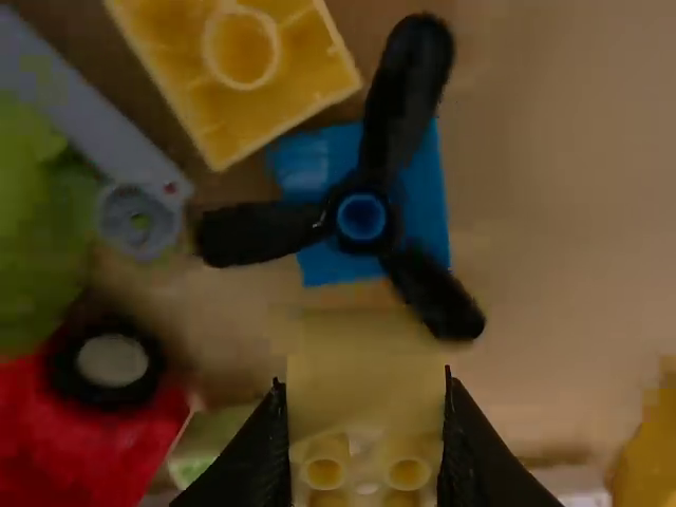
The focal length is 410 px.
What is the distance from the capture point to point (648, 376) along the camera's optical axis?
11.4 centimetres

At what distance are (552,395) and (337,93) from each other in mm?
104

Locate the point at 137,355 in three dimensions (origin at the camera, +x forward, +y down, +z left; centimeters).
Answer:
(11.5, 2.8, 5.9)

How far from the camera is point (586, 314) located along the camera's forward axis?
10.9cm

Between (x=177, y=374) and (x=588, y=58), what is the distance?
0.14m

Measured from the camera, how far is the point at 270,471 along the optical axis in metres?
0.07

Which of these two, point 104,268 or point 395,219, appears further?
point 104,268

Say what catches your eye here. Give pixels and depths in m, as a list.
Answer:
- pale yellow block [367,400]: 0.086 m

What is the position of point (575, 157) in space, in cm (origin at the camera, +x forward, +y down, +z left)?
(9.4, -2.3, -5.2)

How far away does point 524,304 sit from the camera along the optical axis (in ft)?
0.36

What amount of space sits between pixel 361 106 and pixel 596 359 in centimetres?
9.3

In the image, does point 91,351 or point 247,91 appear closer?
point 247,91

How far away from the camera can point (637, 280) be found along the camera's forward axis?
10.4 cm

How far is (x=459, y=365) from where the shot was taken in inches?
4.64

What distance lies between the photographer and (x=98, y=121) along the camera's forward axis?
0.07 m

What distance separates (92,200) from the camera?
7.9 centimetres

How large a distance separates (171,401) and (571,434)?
0.392 ft

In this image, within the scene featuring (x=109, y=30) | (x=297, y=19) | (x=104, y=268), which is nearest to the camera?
(x=297, y=19)
